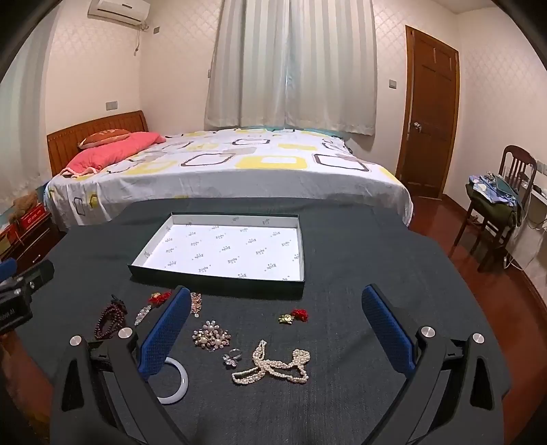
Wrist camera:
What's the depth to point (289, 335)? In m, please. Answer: 0.266
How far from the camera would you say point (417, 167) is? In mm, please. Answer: 1912
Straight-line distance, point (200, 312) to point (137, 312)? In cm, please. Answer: 11.5
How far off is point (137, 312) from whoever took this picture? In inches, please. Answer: 10.8
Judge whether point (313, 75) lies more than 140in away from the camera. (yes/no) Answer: no
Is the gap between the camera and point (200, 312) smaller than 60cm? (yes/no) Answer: yes
